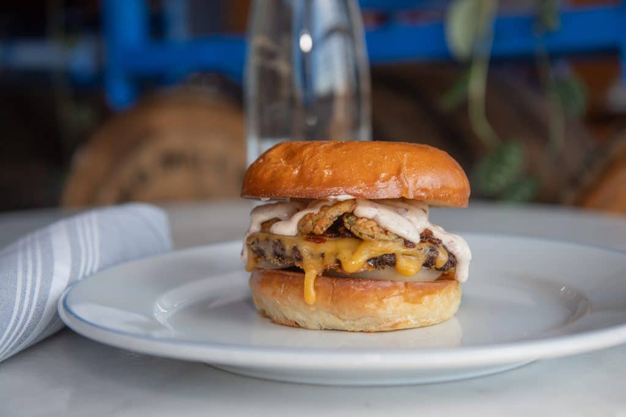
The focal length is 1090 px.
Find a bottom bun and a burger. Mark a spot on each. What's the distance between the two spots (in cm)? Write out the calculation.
Bottom bun: at (353, 302), depth ≈ 52.1 cm
Burger: at (354, 235), depth ≈ 53.0 cm
Gap in the image plane ≈ 3.2 cm
Depth gap = 53.0 - 52.1 = 0.9 cm
Straight-line distance = √(gap in the image plane² + depth gap²) = √(3.2² + 0.9²) = 3.3 cm
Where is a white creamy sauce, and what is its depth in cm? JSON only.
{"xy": [375, 211], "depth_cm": 52.0}
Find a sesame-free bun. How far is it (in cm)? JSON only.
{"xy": [357, 173], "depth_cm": 50.9}
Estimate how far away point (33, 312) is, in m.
0.479
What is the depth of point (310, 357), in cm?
39.9
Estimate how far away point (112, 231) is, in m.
0.598
